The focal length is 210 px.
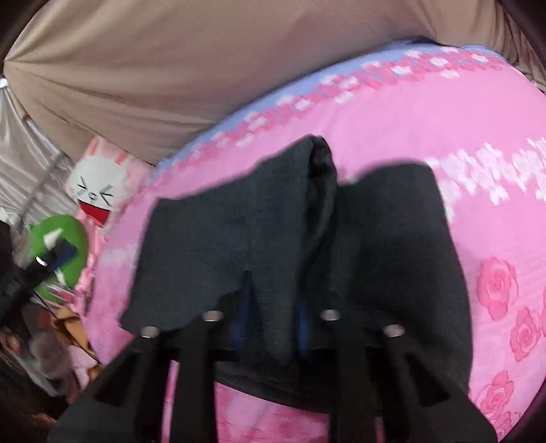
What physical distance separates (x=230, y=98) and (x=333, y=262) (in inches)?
19.19

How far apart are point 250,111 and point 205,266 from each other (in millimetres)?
397

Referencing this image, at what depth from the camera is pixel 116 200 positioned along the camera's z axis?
2.146 feet

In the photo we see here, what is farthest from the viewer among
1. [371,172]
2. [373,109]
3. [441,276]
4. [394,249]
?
[373,109]

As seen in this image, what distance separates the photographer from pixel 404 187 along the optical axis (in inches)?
4.71

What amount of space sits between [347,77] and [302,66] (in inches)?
5.18

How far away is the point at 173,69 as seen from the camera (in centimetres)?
33.2

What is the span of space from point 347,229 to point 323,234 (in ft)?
0.057

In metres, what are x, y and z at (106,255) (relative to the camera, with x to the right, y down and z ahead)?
(-0.538, 0.106, 0.515)

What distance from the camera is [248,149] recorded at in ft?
1.033

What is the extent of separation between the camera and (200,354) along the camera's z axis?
56mm

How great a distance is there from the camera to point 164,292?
18.4cm

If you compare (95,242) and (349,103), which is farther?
(95,242)

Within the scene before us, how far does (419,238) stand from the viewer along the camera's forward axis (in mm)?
100

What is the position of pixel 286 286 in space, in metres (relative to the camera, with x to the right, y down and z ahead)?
(0.007, 0.035, 0.109)

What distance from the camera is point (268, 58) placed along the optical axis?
0.329m

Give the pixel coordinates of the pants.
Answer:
[239,231]

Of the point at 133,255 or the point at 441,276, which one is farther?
the point at 133,255
